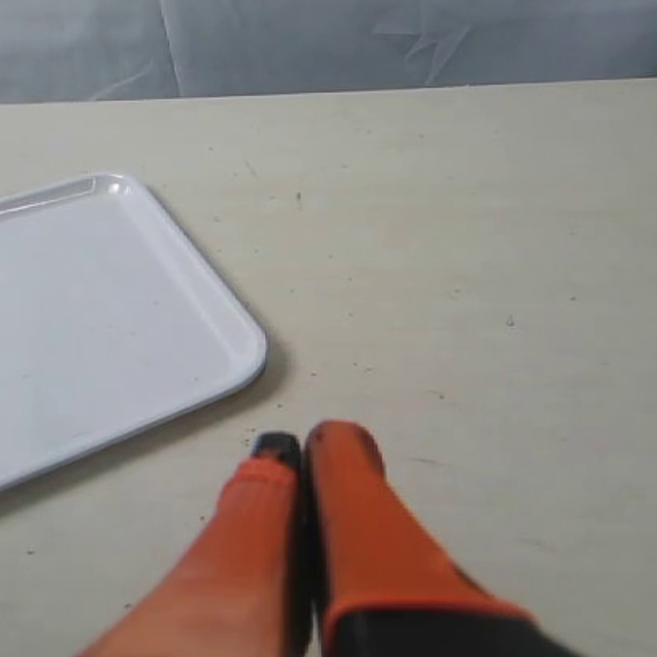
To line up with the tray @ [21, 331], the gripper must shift left.
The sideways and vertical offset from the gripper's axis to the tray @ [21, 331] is 0.145 m to the left and 0.099 m down.
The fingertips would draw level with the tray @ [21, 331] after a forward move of 0.285 m.
